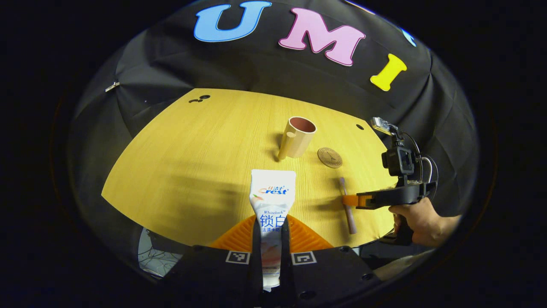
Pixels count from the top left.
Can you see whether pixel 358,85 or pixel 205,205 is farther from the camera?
pixel 358,85
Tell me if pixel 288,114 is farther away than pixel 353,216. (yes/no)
yes
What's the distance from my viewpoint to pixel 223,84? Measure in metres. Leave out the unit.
0.596
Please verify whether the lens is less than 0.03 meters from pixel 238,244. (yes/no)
no
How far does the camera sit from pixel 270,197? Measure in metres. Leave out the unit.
0.130
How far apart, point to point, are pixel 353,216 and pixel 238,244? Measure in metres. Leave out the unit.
0.336
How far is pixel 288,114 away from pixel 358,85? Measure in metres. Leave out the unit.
0.420
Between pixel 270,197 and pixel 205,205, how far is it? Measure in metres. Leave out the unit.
0.200
